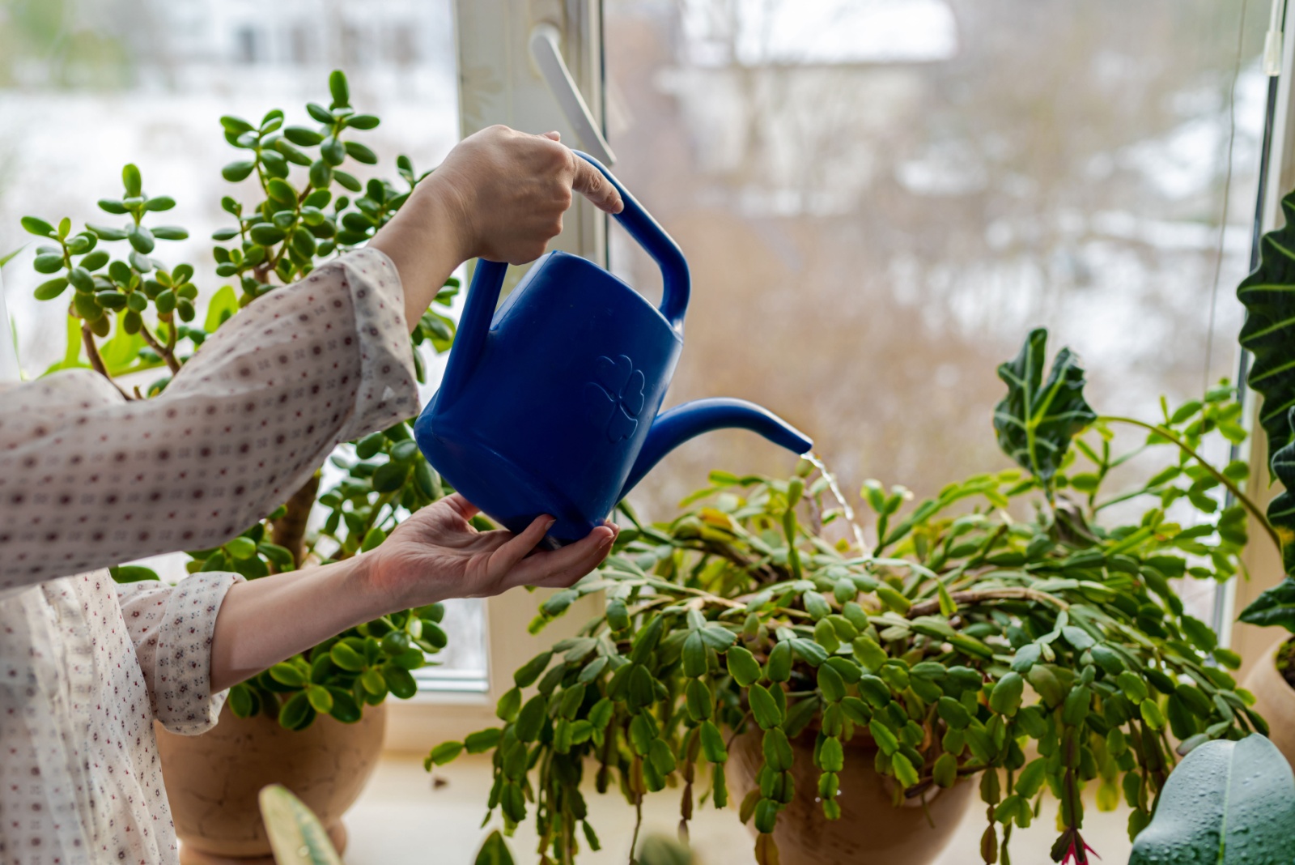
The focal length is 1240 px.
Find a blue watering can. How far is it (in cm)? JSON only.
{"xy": [570, 386], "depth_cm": 66.6}
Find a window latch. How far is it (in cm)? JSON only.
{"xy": [567, 92], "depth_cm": 104.9}
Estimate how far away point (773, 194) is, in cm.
116.0
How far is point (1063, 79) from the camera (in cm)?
111.8
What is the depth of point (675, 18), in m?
1.116
